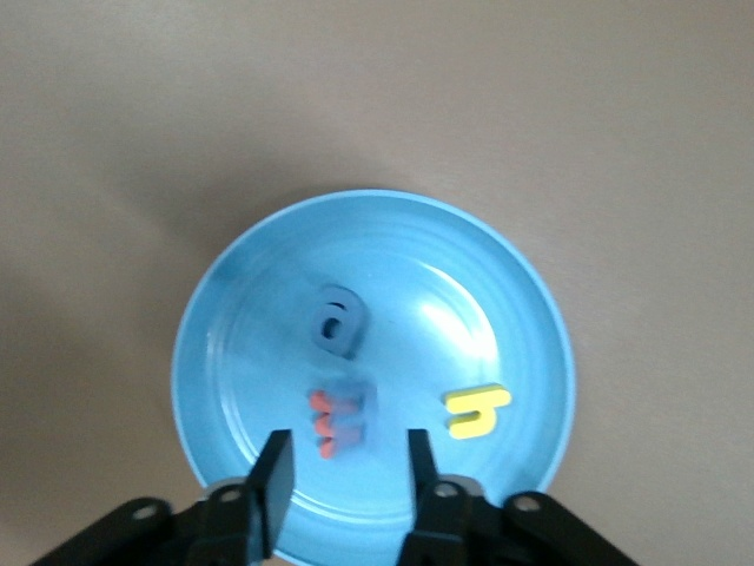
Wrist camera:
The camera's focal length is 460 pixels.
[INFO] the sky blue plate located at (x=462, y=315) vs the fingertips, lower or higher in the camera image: higher
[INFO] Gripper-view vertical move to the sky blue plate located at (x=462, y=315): up
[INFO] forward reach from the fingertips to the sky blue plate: 8 cm
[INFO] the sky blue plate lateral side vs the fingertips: right
